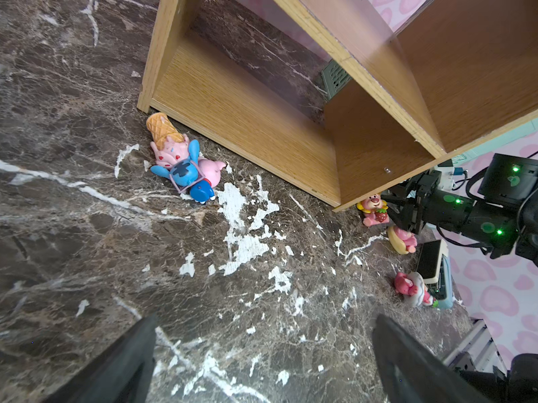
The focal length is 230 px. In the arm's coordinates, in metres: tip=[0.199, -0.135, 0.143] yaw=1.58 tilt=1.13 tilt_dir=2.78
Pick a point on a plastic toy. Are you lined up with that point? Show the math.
Plastic toy: pixel (373, 206)
Where the gripper would land if lowered straight down: (168, 336)
Gap right in the image: about 0.318 m
Gap up in the image: about 0.201 m
Image right, in the arm's axes = (cos(yaw), sin(yaw)) = (cos(1.58), sin(1.58)) = (-0.009, 1.000)
Image up, in the arm's axes = (-sin(yaw), cos(yaw)) = (-1.000, -0.009)
Move = gap right * image right + gap up * image up = 0.318 * (-0.009, 1.000) + 0.201 * (-1.000, -0.009) = (-0.204, 0.316) m
Goal = tip + move = (0.199, -0.135) + (-0.204, 0.316) = (-0.005, 0.181) m
Distance to move = sqrt((-0.204)^2 + 0.316^2) = 0.376 m
Lined up (within 0.02 m)? 0.376 >= 0.02, so no
